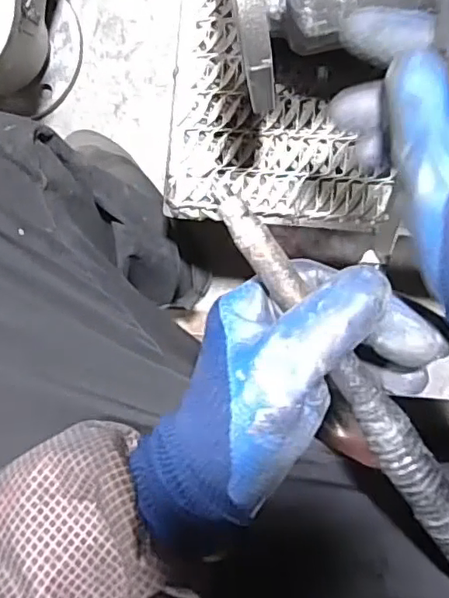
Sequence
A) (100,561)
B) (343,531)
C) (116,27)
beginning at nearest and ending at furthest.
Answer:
(100,561), (343,531), (116,27)

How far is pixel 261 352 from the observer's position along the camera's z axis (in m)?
0.25

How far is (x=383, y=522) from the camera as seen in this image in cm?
33.1

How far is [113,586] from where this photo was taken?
0.887 ft

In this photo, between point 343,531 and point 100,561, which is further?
point 343,531

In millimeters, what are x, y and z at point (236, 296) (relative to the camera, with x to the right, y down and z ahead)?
(5, -3, 281)

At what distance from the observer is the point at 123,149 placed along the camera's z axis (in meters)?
0.64

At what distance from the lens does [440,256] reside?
234mm

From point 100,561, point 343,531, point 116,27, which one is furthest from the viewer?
point 116,27

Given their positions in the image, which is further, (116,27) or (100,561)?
(116,27)

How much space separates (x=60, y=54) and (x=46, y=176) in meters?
0.38

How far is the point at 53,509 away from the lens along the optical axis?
0.27m

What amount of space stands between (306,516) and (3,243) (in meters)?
0.21

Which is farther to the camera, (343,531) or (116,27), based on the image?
(116,27)

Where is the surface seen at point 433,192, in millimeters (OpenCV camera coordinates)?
(79, -42, 222)

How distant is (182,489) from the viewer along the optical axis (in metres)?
0.26

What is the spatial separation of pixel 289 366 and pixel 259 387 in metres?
0.01

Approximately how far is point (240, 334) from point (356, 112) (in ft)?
0.39

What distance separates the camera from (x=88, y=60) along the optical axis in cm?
62.2

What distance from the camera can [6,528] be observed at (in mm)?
270

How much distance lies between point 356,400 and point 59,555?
146 mm

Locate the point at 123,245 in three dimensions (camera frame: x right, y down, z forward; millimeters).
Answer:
(-83, -45, 457)

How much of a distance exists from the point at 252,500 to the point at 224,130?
0.29 metres
